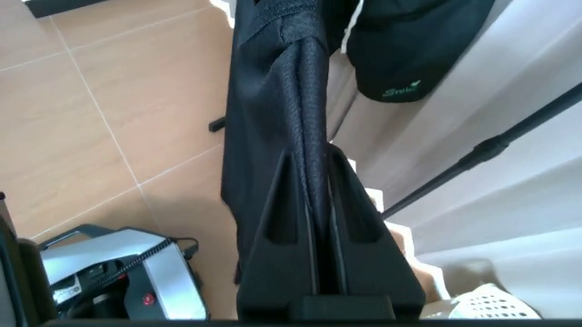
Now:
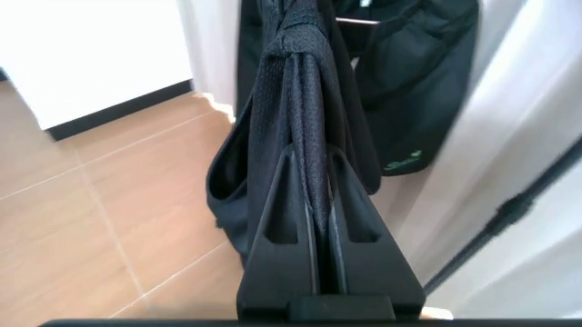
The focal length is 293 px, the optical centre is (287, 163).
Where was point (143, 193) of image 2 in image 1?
[136, 88]
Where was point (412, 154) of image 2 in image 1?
[411, 84]
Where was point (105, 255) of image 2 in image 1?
[100, 145]
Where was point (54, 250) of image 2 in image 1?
[49, 134]
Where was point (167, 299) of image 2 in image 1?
[161, 190]
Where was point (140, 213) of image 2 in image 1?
[133, 107]
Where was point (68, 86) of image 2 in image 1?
out of view
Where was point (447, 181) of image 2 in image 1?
[438, 115]
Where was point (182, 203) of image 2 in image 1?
[176, 103]
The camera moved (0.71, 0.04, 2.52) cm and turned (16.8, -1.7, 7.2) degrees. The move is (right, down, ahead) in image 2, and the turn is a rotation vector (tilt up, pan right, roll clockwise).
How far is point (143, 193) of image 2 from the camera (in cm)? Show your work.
Match in image 1: (136, 88)
Lens distortion: small
Without the rotation = (136, 88) rotated by (-16.8, 1.7, -7.2) degrees = (147, 194)
Parallax in x = 147 − 143 = 4 px, too small to triangulate
Estimated depth ≈ 138.6 cm
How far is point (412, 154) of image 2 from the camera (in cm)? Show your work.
Match in image 1: (411, 84)
Lens distortion: small
Without the rotation = (411, 84) rotated by (-16.8, 1.7, -7.2) degrees = (411, 156)
Parallax in y = 156 − 154 = 2 px, too small to triangulate
Estimated depth ≈ 69.6 cm
